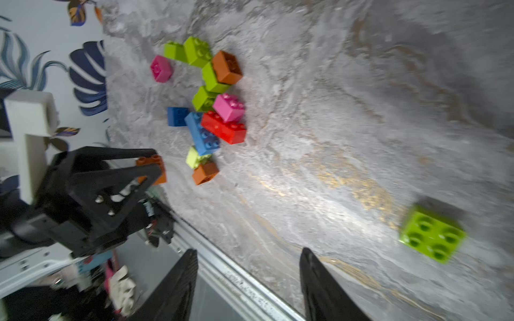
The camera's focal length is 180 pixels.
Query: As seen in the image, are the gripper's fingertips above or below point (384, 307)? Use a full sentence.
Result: In the image, the gripper's fingertips are above point (384, 307).
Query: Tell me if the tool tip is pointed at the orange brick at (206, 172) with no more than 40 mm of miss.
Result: nope
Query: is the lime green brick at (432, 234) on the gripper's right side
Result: yep
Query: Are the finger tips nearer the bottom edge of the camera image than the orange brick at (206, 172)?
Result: Yep.
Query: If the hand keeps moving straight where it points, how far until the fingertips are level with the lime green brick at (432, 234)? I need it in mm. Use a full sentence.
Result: Depth-wise, along the approach, the lime green brick at (432, 234) lies in front of the fingers by 46 mm.
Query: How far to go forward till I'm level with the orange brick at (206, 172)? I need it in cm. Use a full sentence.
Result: Along the tool axis, the orange brick at (206, 172) sits beyond the tool tip by 18.6 cm.
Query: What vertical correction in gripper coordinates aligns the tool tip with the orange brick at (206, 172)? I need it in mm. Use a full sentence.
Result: The gripper's vertical error to the orange brick at (206, 172), expressed in its own frame, is 61 mm down.
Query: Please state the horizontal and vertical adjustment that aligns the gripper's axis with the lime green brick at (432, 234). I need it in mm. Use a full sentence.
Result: The in-plane displacement from the gripper axis to the lime green brick at (432, 234) amounts to 153 mm to the right and 33 mm down.
